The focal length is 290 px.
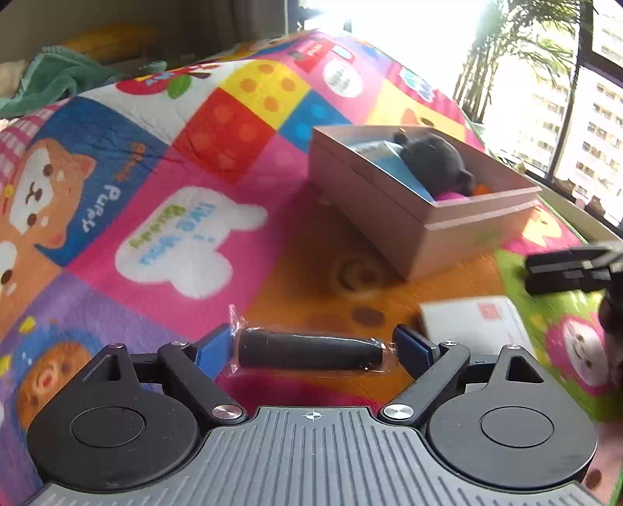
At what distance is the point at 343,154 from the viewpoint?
0.268 meters

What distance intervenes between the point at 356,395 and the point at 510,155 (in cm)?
219.1

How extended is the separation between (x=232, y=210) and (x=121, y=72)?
2.309 ft

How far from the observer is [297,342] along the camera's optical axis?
0.128m

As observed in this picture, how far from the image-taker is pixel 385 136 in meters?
0.358

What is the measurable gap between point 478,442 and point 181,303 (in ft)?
0.656

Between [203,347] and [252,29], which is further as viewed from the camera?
[252,29]

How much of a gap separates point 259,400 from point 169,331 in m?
0.079

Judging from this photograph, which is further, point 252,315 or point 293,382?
point 252,315

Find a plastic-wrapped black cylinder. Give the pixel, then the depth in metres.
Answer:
(307, 352), 0.126 metres

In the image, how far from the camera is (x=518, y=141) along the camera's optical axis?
1581 mm

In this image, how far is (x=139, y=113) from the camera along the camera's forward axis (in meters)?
0.278

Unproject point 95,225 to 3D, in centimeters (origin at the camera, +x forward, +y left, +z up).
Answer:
(25.8, 24.2, 3.5)

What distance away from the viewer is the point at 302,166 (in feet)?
1.205

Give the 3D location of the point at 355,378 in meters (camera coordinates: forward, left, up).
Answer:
(0.160, -0.026, -0.071)

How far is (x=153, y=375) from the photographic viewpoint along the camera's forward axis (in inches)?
3.15

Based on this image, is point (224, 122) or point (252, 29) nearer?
point (224, 122)

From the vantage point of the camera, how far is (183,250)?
24.1cm
